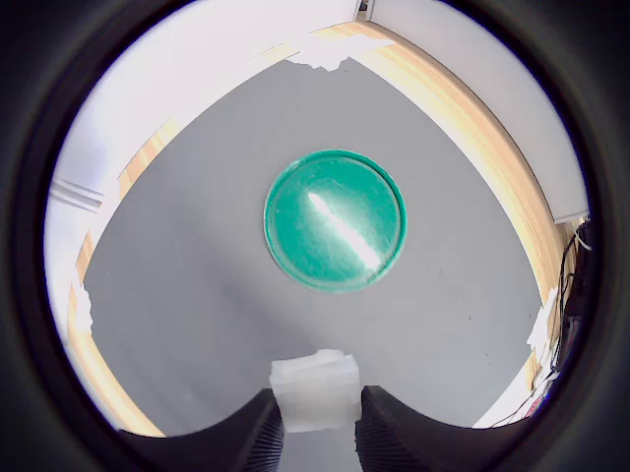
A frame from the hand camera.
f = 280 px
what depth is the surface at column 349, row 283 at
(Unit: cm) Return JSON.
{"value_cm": 16.5}
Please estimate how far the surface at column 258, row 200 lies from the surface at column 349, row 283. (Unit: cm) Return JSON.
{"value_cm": 7.6}
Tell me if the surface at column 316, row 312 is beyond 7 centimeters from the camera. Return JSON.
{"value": true}
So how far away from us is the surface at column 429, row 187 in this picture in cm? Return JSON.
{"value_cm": 17.6}
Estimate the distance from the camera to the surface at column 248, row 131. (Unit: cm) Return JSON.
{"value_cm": 17.9}
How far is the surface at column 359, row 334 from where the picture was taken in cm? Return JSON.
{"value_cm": 16.4}
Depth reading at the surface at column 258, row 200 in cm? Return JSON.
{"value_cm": 17.2}
